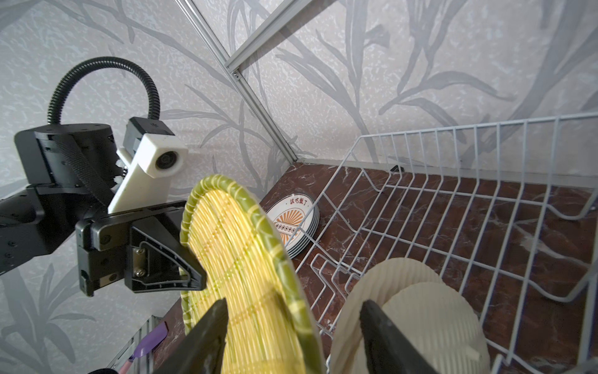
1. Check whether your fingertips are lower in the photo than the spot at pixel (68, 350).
no
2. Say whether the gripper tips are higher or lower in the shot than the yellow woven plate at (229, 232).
lower
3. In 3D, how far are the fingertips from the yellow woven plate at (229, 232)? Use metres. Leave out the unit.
0.060
